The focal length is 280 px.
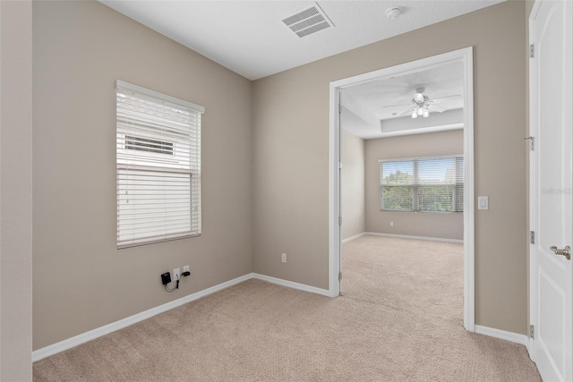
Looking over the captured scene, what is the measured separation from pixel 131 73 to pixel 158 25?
55 cm

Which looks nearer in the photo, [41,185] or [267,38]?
[41,185]

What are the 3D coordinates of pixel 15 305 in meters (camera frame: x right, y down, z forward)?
(-0.70, 0.30, 0.72)

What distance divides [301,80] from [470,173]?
6.99 ft

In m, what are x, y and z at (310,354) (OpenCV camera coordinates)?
(0.18, 1.21, 2.06)

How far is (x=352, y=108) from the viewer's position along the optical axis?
5.36m

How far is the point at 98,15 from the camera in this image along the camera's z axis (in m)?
2.31

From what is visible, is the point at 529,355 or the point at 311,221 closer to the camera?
the point at 529,355

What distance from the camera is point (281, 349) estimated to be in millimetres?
2131

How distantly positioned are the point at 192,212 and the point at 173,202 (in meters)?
0.27

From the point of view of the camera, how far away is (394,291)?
3402 mm

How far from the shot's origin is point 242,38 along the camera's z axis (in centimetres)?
283

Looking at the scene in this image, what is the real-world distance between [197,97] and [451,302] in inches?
142

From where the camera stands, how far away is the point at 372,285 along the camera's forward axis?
3.59 metres

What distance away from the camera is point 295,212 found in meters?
3.51

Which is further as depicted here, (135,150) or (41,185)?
(135,150)

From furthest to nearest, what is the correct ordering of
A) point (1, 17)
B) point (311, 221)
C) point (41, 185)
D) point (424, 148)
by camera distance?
point (424, 148) → point (311, 221) → point (41, 185) → point (1, 17)

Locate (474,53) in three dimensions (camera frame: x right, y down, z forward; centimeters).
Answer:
(162, -119, 240)

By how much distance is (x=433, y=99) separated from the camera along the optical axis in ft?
17.1

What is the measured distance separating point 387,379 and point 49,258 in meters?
2.52

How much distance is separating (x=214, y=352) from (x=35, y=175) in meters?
1.82

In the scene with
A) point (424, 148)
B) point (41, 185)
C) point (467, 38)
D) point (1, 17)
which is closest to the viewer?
point (1, 17)

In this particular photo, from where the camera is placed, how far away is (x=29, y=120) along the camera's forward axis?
73cm
